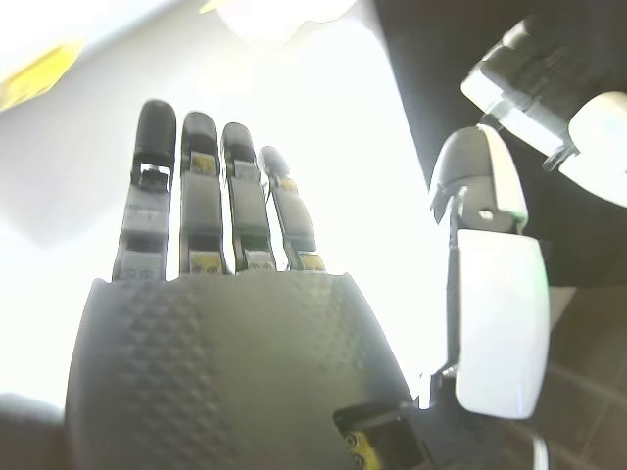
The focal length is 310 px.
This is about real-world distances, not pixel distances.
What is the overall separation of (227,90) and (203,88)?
0.025m

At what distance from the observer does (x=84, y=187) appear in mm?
281

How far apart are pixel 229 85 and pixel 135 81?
0.089 metres

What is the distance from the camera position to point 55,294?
287 millimetres

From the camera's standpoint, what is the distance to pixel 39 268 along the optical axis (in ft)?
0.905

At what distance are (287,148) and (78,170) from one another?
0.212 meters

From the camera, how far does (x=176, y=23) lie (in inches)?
11.10

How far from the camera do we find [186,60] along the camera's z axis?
294mm

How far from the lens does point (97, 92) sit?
0.881ft

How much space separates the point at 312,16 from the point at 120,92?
222 millimetres

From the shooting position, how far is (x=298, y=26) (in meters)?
0.337

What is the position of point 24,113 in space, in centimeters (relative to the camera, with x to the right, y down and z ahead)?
(-24.3, -11.6, 24.4)

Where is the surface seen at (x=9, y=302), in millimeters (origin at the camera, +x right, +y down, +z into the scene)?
(-278, 45, 267)

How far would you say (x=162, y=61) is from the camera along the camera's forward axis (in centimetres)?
28.5

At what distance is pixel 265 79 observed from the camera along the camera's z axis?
13.23 inches

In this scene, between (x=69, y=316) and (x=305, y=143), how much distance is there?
0.315 metres

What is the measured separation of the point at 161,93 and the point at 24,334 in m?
0.263

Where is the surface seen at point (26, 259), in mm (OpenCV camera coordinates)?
(-261, 7, 268)
